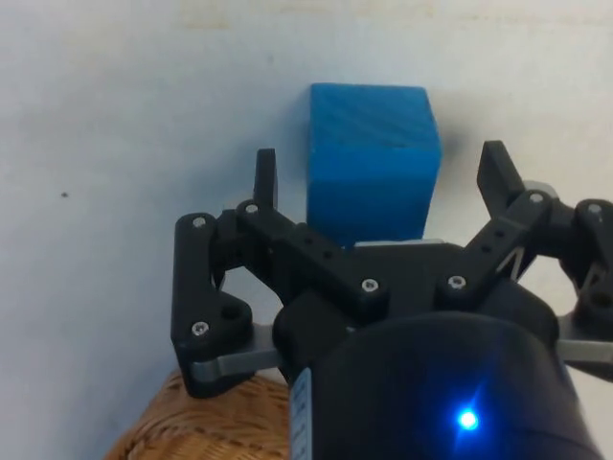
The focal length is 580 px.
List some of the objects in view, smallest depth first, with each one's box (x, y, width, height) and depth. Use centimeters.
1. blue wooden block: [307, 83, 135, 162]; 21.0 cm
2. brown wicker basket: [105, 374, 183, 86]; 32.6 cm

